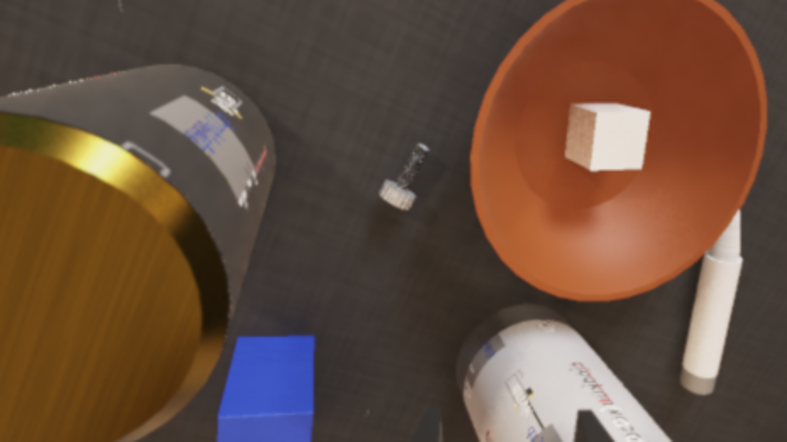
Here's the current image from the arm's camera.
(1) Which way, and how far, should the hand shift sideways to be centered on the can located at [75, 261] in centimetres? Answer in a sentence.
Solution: The sideways correction needed to align the end effector with the can located at [75, 261] is 7.3 cm left.
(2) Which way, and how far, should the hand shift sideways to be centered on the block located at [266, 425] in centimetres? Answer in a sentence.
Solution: The sideways correction needed to align the end effector with the block located at [266, 425] is 7.9 cm left.
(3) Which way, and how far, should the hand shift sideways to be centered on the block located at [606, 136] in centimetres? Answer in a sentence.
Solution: The sideways correction needed to align the end effector with the block located at [606, 136] is 4.8 cm right.
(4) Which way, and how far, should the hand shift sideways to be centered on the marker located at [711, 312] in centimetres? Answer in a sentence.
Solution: The sideways correction needed to align the end effector with the marker located at [711, 312] is 12.0 cm right.
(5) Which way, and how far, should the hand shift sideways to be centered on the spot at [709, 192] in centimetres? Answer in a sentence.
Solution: The sideways correction needed to align the end effector with the spot at [709, 192] is 10.0 cm right.
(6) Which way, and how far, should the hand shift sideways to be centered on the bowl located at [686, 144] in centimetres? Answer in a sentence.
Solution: The sideways correction needed to align the end effector with the bowl located at [686, 144] is 9.1 cm right.
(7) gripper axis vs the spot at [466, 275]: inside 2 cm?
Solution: no
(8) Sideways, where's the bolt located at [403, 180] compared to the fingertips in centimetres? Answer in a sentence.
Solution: In the left-right direction, the bolt located at [403, 180] is displaced from the claw by 3.4 cm left.
